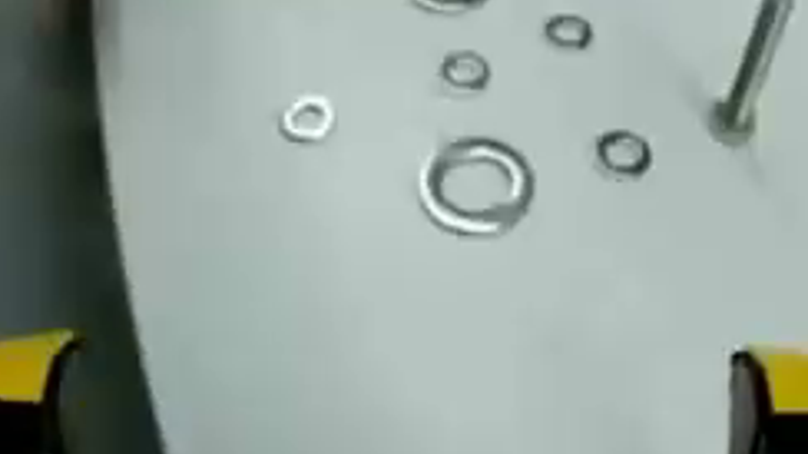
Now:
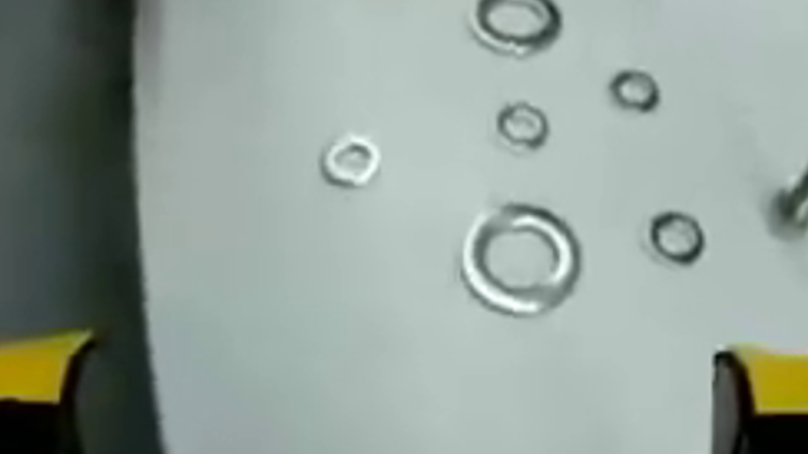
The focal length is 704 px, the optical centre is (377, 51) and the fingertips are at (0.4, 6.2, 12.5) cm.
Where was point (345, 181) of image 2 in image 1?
[303, 137]
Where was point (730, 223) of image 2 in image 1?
[673, 135]
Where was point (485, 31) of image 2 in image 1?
out of view
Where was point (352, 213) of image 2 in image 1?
[312, 164]
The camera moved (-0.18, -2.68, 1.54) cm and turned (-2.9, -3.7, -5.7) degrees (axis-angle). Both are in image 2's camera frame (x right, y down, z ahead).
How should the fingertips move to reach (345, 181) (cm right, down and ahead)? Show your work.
Match in image 1: (303, 137)
Lens distortion: small
With the camera's turn undone = (303, 137) rotated by (2.9, 3.7, 5.7) degrees = (343, 95)
Disparity in y = 95 - 181 = -86 px
Pixels from centre = 95 - 51 = 44 px
Depth = (focal length * move down - pixels from centre * move ahead) / disparity = (704 * (-2.68) - 44 * 1.54) / (-86) = (-1886.72 - 67.76) / (-86) = -1954.48 / (-86) = 22.7 cm
Right of the camera = (x - centre x) * depth / focal length = (345 - 377) * 22.7 / 704 = -1.0 cm
Down from the camera = (y - centre y) * depth / focal length = (181 - 51) * 22.7 / 704 = 4.2 cm
From the fingertips = (right, down, depth) - fingertips = (-1.0, 4.2, 22.7) - (0.4, 6.2, 12.5) = (-1.4, -2.0, 10.2) cm
Would closing now pinch that exact spot? no
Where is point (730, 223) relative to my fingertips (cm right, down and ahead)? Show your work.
Match in image 1: (673, 135)
Lens distortion: too large to triangulate
Depth by eye: about 19.9 cm
Right of the camera: about 11.2 cm
Down from the camera: about 5.5 cm
From the fingertips = (right, down, depth) - fingertips = (11.2, 5.5, 19.9) - (0.4, 6.2, 12.5) = (10.8, -0.7, 7.4) cm
Would closing now pinch that exact spot? no
